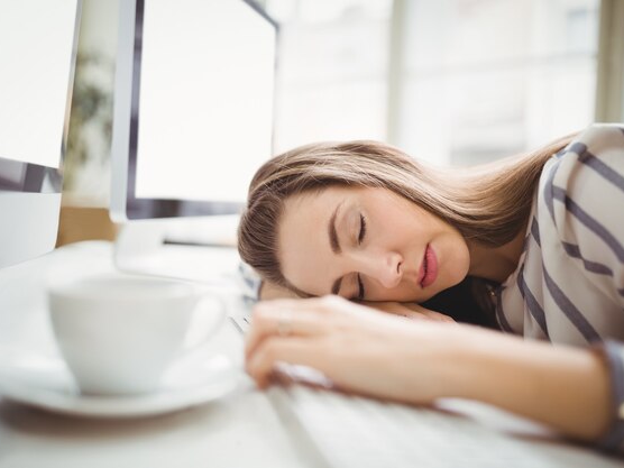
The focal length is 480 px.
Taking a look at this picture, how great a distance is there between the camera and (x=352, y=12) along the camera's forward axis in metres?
2.56

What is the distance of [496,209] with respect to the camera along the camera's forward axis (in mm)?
745

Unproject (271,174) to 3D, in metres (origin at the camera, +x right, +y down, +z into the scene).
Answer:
(-0.07, -0.10, 0.83)

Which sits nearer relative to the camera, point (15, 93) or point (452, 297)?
point (15, 93)

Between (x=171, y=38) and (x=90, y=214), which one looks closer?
(x=171, y=38)

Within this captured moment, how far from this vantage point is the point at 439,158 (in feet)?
7.92

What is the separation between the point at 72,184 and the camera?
159 cm

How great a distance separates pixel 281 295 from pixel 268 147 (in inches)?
18.9

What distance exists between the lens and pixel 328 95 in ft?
8.50

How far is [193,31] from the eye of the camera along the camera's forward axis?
30.5 inches

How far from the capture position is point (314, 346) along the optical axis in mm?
349

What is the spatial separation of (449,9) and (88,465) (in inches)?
101

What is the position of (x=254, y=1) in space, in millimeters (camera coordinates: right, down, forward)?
(-120, -482, 990)

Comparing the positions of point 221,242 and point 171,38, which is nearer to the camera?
point 171,38

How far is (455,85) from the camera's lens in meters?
2.37

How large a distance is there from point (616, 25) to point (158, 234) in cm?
213

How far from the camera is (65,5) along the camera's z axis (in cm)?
58

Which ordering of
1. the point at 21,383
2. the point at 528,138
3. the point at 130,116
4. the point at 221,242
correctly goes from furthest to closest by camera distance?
the point at 528,138, the point at 221,242, the point at 130,116, the point at 21,383

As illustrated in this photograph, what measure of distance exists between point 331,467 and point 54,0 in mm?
589

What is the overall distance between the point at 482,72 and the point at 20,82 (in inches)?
88.5

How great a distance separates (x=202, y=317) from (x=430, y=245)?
470mm

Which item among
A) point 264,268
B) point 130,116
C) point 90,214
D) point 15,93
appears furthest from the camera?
point 90,214

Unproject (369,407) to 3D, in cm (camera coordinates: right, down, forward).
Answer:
(4, 12, 32)
